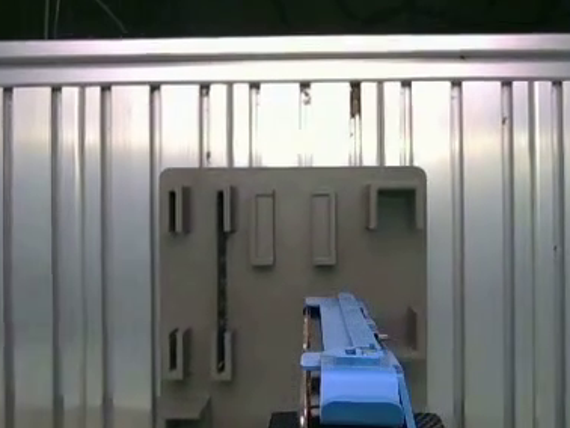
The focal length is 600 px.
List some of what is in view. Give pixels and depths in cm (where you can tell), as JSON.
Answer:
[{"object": "grey fixture plate", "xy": [285, 293], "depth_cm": 46.5}, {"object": "disk", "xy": [353, 345]}]

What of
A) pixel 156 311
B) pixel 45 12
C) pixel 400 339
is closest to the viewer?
pixel 400 339

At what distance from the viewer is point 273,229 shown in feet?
1.507

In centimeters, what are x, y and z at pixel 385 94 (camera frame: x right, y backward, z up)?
(8.0, -47.0, 9.5)

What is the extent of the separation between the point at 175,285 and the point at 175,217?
56 mm

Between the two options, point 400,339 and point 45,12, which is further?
point 45,12

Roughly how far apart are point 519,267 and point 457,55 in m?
0.177

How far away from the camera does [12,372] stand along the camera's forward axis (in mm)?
493

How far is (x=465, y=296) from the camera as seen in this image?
46.5 cm

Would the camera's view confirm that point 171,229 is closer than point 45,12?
Yes

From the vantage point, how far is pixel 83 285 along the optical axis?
0.485 meters

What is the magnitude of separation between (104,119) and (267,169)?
140 millimetres

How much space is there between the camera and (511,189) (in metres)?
0.465

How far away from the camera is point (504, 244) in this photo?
46.3 centimetres

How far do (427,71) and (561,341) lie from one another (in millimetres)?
238

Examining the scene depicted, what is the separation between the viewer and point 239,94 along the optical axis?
47.7 centimetres

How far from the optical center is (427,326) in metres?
0.465

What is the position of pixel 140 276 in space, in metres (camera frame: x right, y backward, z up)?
(-0.114, -0.480, -0.050)
